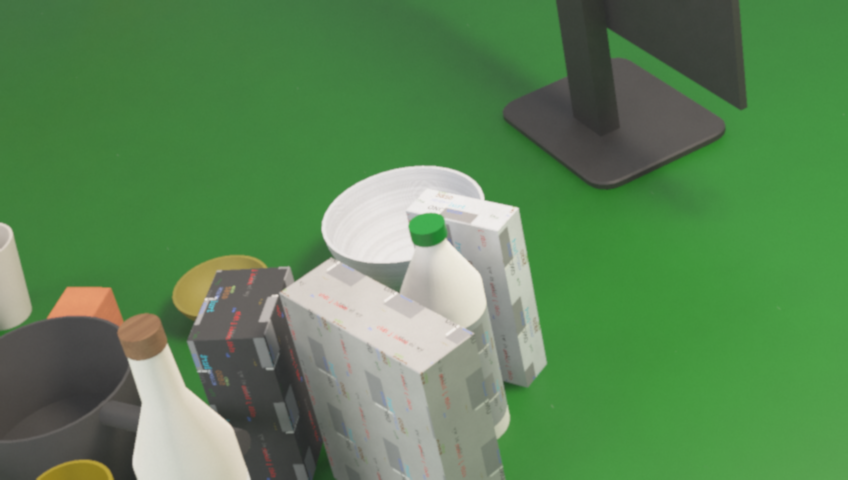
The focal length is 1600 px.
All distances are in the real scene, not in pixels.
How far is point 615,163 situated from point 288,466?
51.9cm

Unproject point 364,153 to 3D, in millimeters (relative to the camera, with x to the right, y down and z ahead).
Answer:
(-67, -97, 1800)

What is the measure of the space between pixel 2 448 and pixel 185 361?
0.791 feet

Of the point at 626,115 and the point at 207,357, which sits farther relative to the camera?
the point at 626,115

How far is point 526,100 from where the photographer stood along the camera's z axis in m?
1.81

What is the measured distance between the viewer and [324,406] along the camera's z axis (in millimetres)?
1314

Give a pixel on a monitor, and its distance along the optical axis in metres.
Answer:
(641,102), 1.761 metres

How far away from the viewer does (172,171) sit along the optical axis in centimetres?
184.6

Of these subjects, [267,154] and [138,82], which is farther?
[138,82]

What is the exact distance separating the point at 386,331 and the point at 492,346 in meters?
0.17

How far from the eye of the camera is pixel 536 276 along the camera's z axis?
1.56 meters

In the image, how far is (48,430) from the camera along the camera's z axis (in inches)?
58.94

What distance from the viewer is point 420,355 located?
45.94 inches

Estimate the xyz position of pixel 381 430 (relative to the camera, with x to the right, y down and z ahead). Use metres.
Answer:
(-0.033, 0.149, 1.253)

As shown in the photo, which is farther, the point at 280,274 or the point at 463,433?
the point at 280,274

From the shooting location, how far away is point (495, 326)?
1402 millimetres

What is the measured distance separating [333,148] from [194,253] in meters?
0.22

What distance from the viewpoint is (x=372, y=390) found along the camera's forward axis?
4.025 ft
